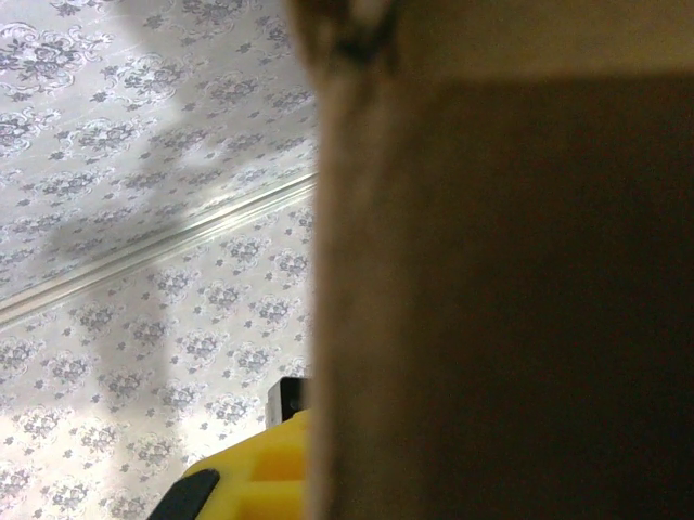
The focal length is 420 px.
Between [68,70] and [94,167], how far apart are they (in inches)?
5.77

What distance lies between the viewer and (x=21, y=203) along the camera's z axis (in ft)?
1.422

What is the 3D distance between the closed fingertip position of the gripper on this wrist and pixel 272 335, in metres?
0.640

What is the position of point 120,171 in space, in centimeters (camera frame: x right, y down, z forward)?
(-25.3, -9.9, 46.8)

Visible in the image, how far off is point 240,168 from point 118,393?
406mm

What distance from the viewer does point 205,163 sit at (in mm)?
544

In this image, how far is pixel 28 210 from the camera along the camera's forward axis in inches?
17.80

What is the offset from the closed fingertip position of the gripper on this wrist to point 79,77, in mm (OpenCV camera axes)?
(-207, -176, 228)

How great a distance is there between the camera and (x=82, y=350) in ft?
2.192

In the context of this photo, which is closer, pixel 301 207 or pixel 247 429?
pixel 247 429

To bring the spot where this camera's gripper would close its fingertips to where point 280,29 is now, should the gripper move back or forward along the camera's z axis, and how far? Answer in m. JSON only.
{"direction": "forward", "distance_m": 0.283}

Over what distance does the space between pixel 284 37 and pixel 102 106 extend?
0.564ft

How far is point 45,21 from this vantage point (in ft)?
0.880

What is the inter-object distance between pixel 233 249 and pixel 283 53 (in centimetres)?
39.1

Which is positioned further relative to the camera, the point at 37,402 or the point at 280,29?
the point at 37,402

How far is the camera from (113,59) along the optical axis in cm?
32.0

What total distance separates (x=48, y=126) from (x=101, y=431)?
0.501 m

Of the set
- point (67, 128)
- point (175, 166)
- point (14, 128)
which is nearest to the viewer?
point (14, 128)

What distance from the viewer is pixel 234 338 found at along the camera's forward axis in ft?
2.311

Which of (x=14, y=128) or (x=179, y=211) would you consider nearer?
(x=14, y=128)

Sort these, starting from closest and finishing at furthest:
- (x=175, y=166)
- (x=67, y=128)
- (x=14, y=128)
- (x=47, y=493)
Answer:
(x=14, y=128) < (x=67, y=128) < (x=175, y=166) < (x=47, y=493)

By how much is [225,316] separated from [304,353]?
14.6 cm

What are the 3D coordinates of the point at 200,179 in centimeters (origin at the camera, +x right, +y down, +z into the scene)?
(-20.4, -11.2, 58.1)

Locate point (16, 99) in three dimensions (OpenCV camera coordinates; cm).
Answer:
(-24.8, -12.1, 31.3)

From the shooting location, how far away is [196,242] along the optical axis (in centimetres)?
72.0

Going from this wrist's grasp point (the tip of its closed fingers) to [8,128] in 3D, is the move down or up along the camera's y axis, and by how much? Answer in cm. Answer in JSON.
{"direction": "up", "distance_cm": 14.1}

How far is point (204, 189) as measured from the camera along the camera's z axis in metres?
0.615
